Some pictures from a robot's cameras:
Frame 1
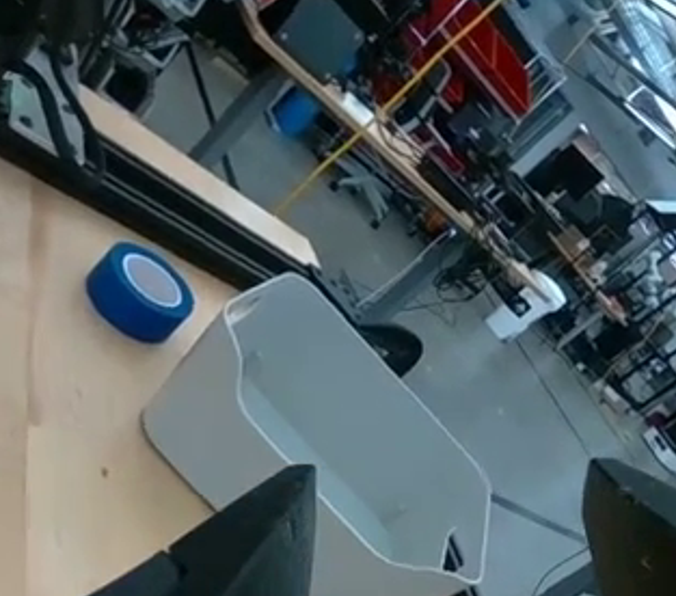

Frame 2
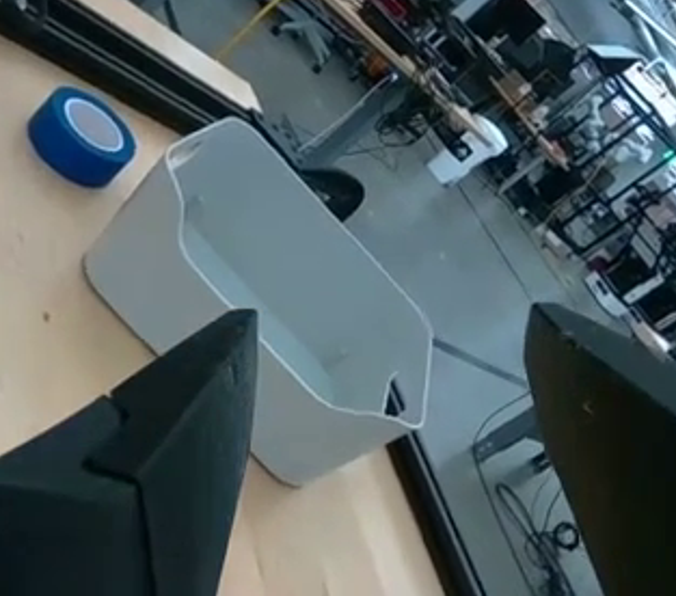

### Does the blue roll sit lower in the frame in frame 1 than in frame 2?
yes

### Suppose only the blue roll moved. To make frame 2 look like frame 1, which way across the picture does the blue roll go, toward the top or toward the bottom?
toward the bottom

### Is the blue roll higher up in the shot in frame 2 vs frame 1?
yes

